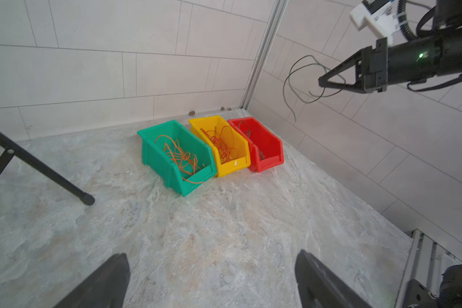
Query: I need to line up with the green bin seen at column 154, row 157. How far sideways? Answer in a sentence.
Result: The horizontal offset in the image from the tool tip to the green bin is 139 millimeters to the left.
Query: What is the depth gap between the gripper fingertips and the green bin, along the approach direction only? Answer in a sentence.
Result: In the gripper's forward direction, the gap from the tips to the green bin measures 338 millimeters.
